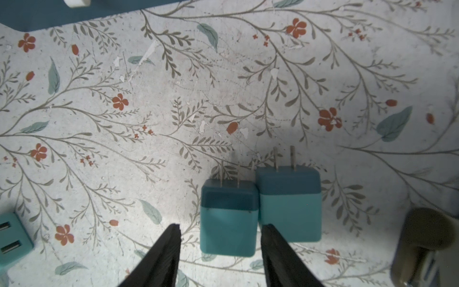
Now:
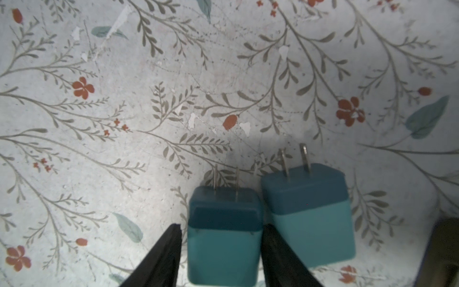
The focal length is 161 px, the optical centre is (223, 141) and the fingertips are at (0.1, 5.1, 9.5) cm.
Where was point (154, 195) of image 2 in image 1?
[171, 186]
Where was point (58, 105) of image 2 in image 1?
[101, 114]
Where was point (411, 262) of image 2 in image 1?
[388, 247]
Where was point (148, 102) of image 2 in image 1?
[169, 112]
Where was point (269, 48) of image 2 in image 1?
[263, 70]
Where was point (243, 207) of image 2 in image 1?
[243, 192]
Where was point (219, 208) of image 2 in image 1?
[224, 192]
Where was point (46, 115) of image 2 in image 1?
[91, 122]
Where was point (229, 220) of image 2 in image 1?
[231, 201]
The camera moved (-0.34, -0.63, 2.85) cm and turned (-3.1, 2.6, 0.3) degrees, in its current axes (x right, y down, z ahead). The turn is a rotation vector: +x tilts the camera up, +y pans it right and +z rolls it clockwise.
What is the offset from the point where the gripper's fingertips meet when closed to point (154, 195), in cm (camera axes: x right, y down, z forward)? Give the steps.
Match in image 1: (171, 186)
Lens distortion: small
With the camera's turn undone = (171, 186) rotated by (3.1, -2.6, -0.3) degrees = (164, 178)
Parallax in y = 178 - 195 = -17 px
Pixels from centre = 178 - 141 = 37 px
Depth = (focal length · move down - pixels from centre · move ahead) / parallax = (161 · (-0.63) - 37 · 2.85) / (-17) = (-101.43 - 105.45) / (-17) = -206.88 / (-17) = 12.2 cm
Right of the camera ≈ -5.2 cm
Down from the camera ≈ 3.8 cm
From the fingertips = (right, down, depth) - fingertips = (-5.2, 3.8, 12.2) - (0.1, 5.1, 9.5) = (-5.3, -1.3, 2.7) cm
Between the fingers? no
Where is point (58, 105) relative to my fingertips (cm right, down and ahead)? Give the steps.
Match in image 1: (101, 114)
Lens distortion: small
With the camera's turn undone = (101, 114) rotated by (3.1, -2.6, -0.3) degrees = (87, 104)
Parallax in x = 87 - 58 = 29 px
Pixels from centre = 87 - 223 = -136 px
Depth = (focal length · move right - pixels from centre · move ahead) / parallax = (161 · (-0.34) - (-136) · 2.85) / 29 = (-54.74 - (-387.6)) / 29 = 332.86 / 29 = 11.5 cm
Right of the camera ≈ -11.8 cm
Down from the camera ≈ -2.4 cm
From the fingertips = (right, down, depth) - fingertips = (-11.8, -2.4, 11.5) - (0.1, 5.1, 9.5) = (-11.9, -7.5, 2.0) cm
Between the fingers? no
